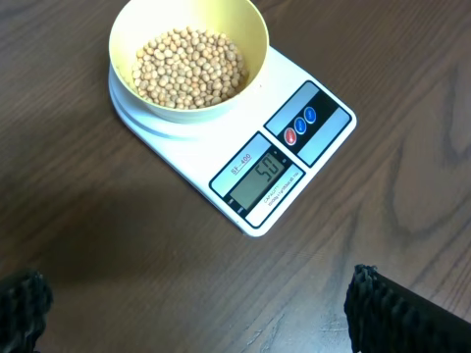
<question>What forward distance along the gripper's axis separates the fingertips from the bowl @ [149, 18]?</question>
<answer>approx. 0.225 meters</answer>
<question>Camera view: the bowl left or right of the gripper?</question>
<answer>left</answer>
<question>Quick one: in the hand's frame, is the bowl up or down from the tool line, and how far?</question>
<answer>up: 0.075 meters</answer>
